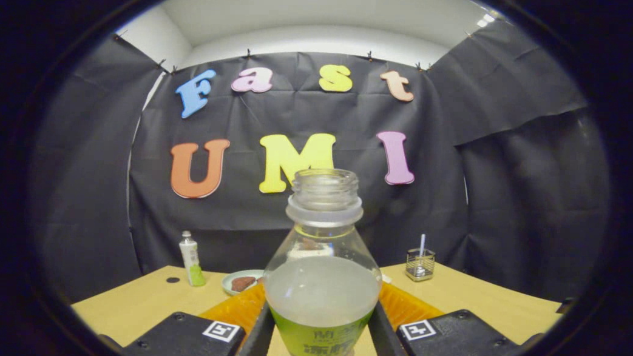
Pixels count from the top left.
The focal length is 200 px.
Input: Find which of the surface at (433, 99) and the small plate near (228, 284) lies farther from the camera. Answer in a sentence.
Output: The surface at (433, 99) is deeper.
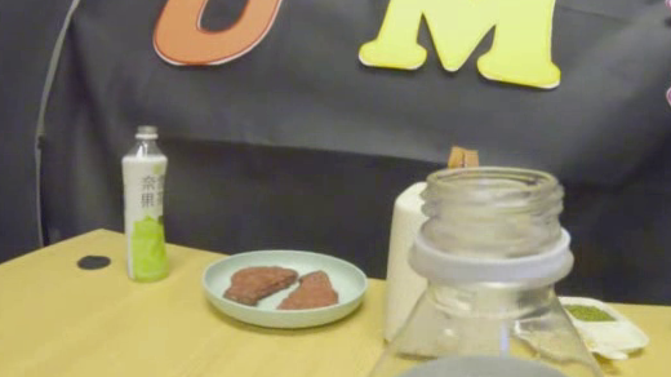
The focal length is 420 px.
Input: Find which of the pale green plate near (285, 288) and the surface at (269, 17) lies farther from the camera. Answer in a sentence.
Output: The surface at (269, 17) is deeper.
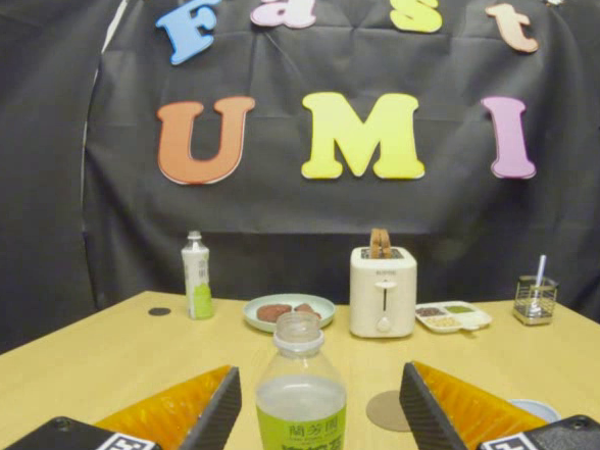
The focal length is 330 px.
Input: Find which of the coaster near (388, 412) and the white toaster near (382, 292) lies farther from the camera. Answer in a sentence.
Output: The white toaster is deeper.
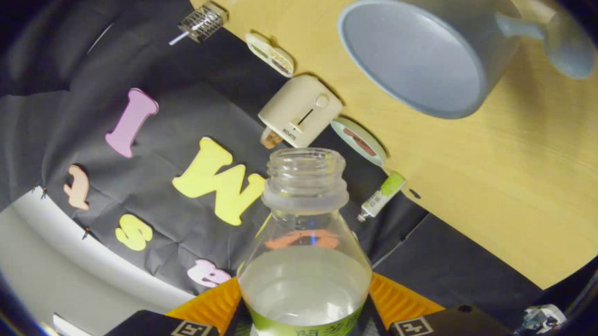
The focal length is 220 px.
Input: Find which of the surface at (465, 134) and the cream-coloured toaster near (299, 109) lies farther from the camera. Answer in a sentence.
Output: The cream-coloured toaster near (299, 109) is deeper.
